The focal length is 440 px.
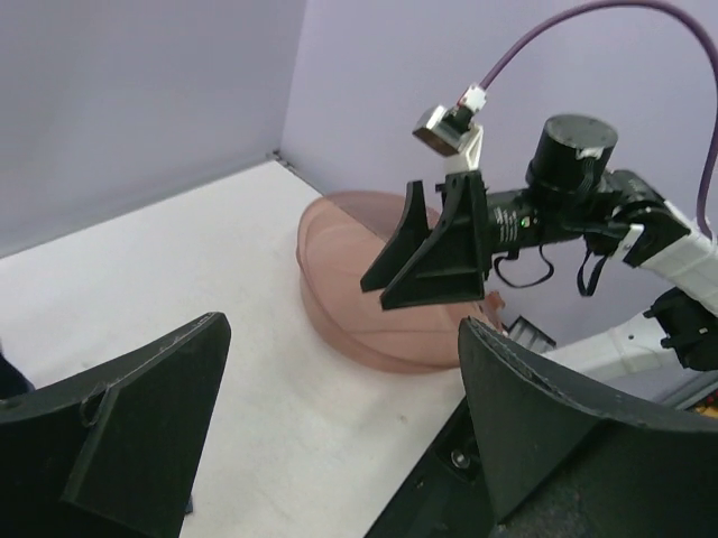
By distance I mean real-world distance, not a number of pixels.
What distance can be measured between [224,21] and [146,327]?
570 mm

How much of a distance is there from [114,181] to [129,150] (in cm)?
6.8

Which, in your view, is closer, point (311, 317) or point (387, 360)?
point (387, 360)

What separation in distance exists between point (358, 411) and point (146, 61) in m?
0.683

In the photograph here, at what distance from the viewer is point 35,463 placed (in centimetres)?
6.2

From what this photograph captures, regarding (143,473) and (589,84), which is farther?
(589,84)

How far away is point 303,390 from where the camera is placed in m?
0.699

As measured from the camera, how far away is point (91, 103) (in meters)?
0.713

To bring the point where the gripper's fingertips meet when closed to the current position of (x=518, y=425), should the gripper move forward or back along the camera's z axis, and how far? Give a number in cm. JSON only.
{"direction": "back", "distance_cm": 5.7}

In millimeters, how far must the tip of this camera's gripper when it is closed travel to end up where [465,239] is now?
225

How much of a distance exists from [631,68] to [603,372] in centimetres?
44.4

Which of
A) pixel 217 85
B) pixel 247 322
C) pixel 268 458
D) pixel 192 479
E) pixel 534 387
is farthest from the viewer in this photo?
pixel 217 85

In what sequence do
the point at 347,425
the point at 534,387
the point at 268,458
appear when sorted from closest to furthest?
the point at 534,387, the point at 268,458, the point at 347,425

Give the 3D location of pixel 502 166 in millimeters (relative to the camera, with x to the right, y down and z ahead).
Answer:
(275, -203, 830)

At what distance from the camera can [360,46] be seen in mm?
902

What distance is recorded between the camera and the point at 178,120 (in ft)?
2.858

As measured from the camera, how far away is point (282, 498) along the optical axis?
580 millimetres

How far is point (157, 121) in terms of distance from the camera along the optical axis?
836mm

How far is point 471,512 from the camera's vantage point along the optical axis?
0.638 m

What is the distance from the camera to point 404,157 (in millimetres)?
955

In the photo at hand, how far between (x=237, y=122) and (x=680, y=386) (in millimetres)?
1042

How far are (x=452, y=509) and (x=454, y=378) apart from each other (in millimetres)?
229

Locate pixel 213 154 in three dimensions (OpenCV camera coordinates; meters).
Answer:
(-0.328, -0.276, 1.010)

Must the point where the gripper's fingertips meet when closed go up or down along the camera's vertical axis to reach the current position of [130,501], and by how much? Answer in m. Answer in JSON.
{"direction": "down", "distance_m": 0.028}

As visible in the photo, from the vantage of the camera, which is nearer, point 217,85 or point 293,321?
point 293,321

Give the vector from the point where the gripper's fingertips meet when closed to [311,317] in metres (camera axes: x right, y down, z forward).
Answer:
(-0.075, 0.060, 0.635)

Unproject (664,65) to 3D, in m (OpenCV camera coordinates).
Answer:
(0.437, -0.295, 0.617)
